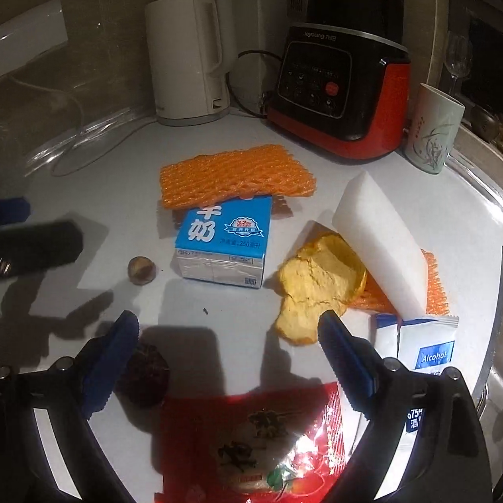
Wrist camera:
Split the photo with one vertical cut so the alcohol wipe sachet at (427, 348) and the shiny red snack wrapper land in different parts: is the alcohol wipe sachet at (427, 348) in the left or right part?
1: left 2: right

2

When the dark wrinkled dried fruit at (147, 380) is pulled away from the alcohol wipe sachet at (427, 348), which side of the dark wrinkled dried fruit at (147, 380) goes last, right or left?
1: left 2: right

2

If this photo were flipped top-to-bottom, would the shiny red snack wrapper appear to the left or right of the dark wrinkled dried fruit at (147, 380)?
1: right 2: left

1

